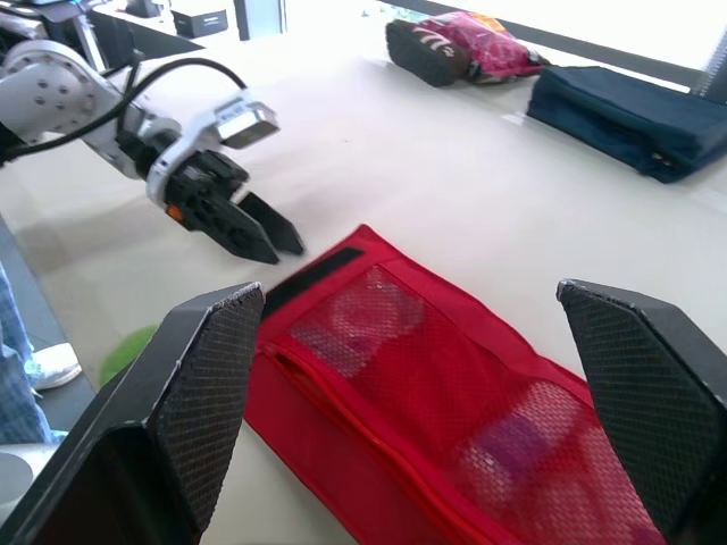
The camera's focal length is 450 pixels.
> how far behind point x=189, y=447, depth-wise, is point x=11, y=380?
66.1 cm.
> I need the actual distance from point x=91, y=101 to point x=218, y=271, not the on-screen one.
16.0 cm.
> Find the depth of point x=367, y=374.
28.7 cm.
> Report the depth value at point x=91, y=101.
33.5 cm.
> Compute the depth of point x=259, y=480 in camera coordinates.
24.7 cm.
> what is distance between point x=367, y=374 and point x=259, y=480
8.9 cm.
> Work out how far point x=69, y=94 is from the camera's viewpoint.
32.3 cm.
